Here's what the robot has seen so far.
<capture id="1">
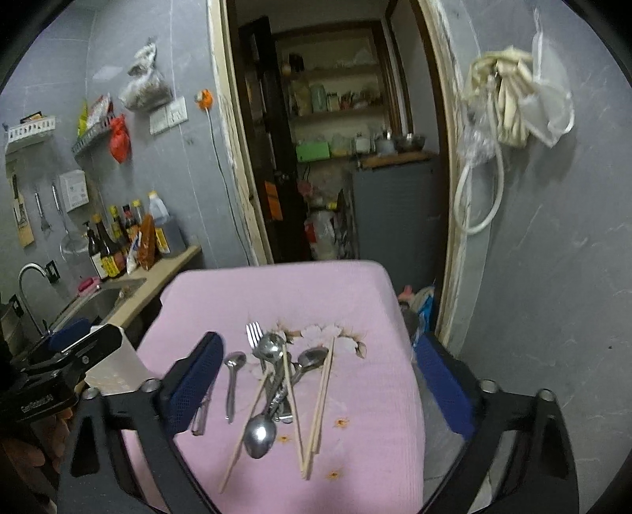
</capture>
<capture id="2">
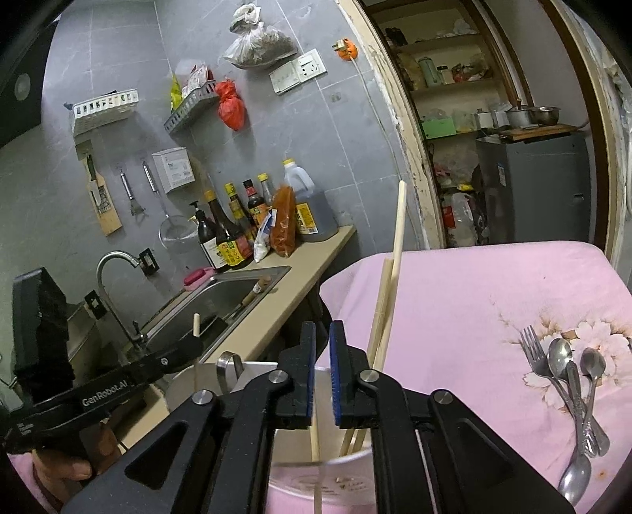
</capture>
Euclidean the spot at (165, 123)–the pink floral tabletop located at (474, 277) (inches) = 42.2
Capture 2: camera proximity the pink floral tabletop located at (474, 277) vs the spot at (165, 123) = pink floral tabletop located at (474, 277)
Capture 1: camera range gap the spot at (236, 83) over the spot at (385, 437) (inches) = 15.7
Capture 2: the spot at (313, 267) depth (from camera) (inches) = 22.2
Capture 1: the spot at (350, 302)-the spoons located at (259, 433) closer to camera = spoons located at (259, 433)
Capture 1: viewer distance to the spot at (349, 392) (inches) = 10.6
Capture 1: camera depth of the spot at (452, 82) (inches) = 19.6
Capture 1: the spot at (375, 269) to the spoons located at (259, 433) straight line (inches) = 15.1
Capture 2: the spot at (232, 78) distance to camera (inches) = 23.9
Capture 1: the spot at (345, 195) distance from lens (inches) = 58.5
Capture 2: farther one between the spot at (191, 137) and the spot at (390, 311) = spot at (191, 137)
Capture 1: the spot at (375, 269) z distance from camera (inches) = 19.8
